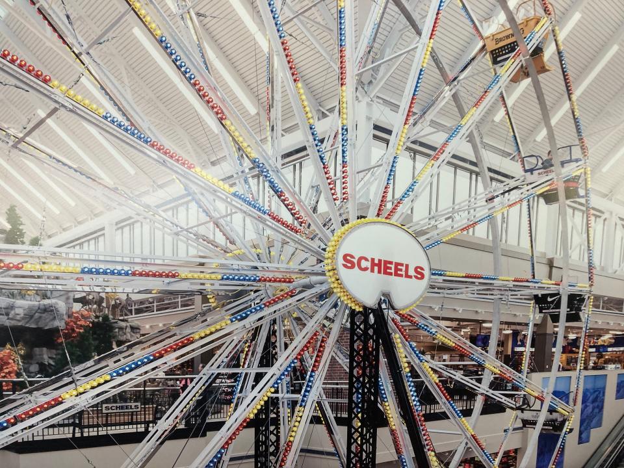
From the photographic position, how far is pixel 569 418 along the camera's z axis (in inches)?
477

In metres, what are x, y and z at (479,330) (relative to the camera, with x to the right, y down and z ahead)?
(9.11, 5.25, 32.34)

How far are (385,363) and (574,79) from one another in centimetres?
1821

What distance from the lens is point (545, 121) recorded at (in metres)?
10.9

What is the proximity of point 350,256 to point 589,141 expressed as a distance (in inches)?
914

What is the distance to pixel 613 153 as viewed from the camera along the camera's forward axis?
1126 inches

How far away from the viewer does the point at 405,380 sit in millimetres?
9180

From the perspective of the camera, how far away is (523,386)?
36.7 feet

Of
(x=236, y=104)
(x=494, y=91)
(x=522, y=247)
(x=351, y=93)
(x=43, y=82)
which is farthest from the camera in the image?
(x=522, y=247)

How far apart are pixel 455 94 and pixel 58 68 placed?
16.4m

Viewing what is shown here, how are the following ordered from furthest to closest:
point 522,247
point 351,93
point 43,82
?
1. point 522,247
2. point 351,93
3. point 43,82

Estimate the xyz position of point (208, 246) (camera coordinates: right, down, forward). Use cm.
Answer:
(-204, 25, 1170)

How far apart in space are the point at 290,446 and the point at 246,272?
10.4 feet

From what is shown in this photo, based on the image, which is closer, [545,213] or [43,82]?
[43,82]

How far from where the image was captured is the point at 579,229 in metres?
31.6

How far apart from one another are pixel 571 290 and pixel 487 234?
13.8 meters

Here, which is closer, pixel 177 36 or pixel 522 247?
pixel 177 36

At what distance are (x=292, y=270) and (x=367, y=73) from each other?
11.5m

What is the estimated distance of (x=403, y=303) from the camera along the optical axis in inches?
354

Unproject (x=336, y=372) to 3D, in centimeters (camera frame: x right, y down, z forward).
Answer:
(81, 460, 1969)

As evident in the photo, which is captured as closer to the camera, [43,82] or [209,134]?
[43,82]

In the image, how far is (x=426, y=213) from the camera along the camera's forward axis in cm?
2397

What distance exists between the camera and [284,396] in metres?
10.3
